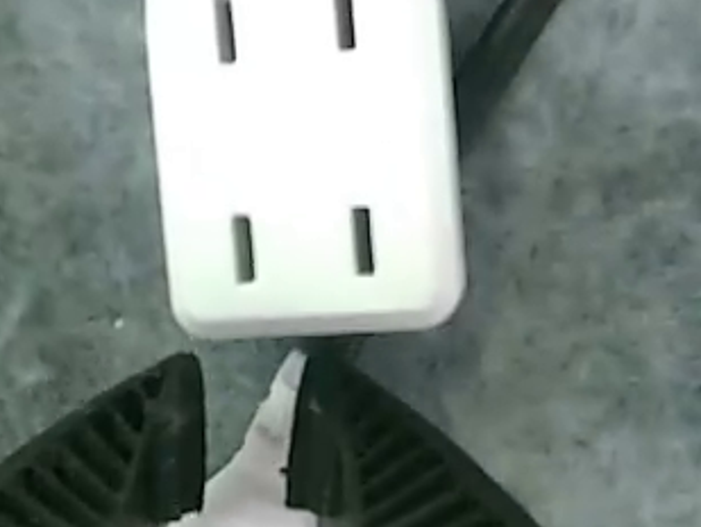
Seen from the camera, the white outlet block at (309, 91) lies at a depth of 100 millimetres.
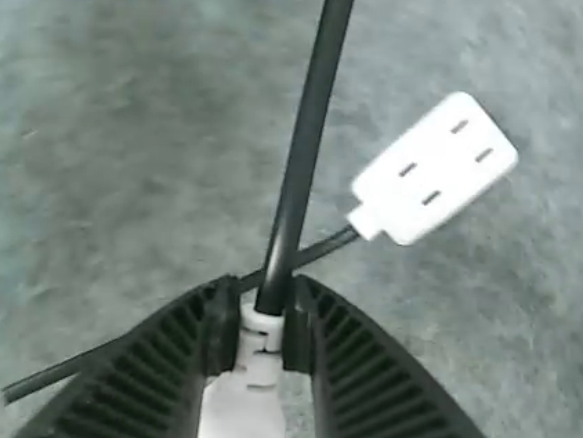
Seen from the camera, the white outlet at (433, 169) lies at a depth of 201 millimetres.
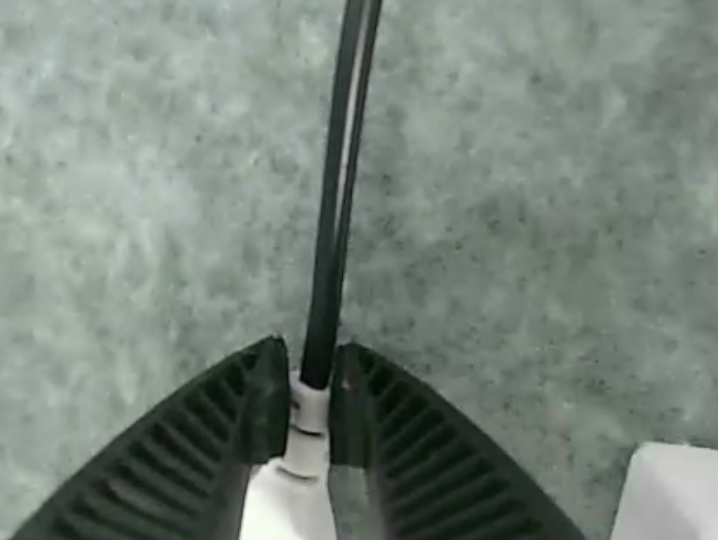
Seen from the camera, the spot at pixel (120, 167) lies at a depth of 127 millimetres.
